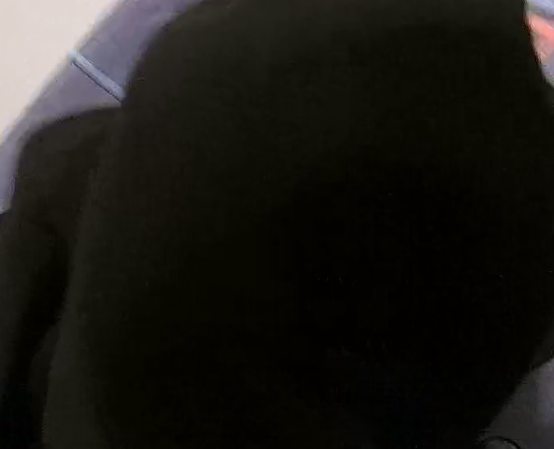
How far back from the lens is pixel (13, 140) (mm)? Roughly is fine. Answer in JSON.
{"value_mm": 407}

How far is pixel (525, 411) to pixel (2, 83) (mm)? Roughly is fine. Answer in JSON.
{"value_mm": 443}

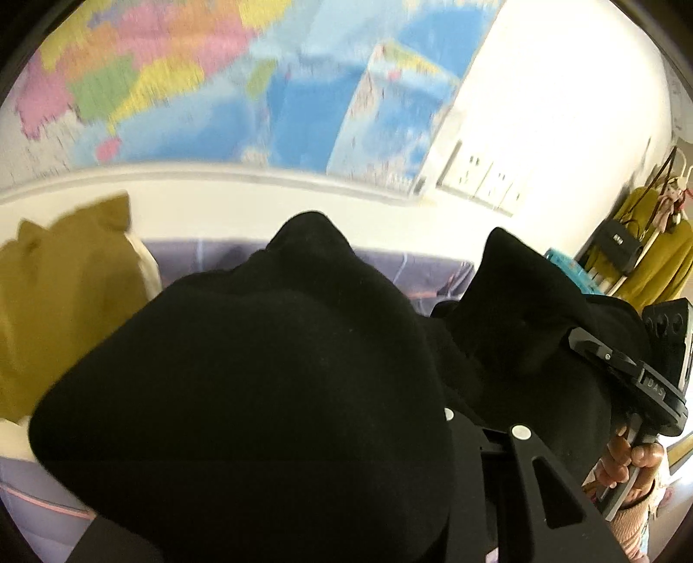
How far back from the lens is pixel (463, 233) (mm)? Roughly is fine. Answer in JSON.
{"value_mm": 544}

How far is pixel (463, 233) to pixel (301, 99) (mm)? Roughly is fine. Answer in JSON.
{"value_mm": 433}

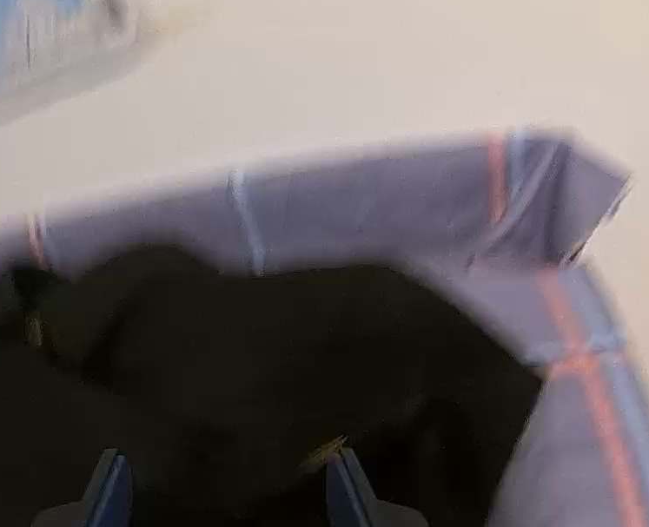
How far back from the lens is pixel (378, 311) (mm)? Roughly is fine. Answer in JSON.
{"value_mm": 236}

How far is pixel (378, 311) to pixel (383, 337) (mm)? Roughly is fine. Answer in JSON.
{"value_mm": 15}

